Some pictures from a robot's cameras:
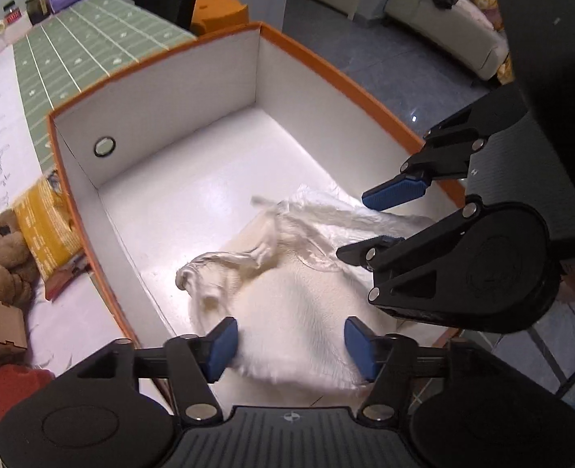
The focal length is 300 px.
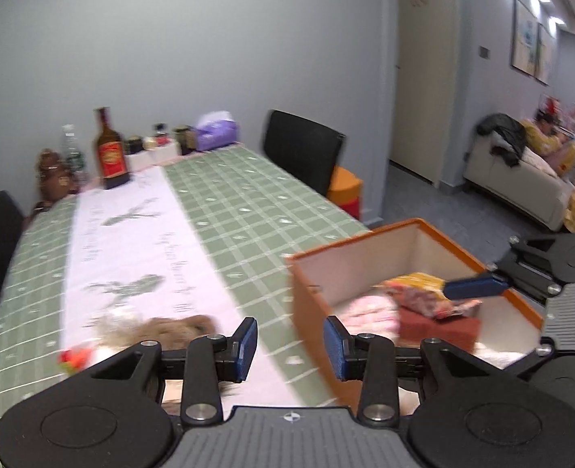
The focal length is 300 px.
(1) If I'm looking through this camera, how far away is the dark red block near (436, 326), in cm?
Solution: 31.2
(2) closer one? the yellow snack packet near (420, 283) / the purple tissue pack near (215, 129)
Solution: yellow snack packet
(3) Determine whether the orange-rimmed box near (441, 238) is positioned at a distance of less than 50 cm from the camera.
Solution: yes
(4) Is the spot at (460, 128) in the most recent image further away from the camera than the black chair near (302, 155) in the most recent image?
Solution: yes
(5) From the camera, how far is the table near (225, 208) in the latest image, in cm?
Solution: 67.8
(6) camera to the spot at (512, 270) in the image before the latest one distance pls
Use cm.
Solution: 7.8
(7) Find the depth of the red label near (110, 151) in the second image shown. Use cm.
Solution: 76.4
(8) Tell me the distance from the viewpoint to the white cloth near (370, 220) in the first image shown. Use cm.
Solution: 18.6
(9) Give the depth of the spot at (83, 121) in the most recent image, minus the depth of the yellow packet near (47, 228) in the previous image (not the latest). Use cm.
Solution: 60.0
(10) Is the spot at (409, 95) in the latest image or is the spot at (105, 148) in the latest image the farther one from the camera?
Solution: spot at (409, 95) in the latest image
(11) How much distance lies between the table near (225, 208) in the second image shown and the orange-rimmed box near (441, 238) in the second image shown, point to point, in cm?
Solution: 46.7
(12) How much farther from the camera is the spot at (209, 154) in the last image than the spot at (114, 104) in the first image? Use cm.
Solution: 79.3
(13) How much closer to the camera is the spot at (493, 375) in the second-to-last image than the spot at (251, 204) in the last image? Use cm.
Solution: 62.3
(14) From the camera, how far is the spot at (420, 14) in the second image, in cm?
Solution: 188.4
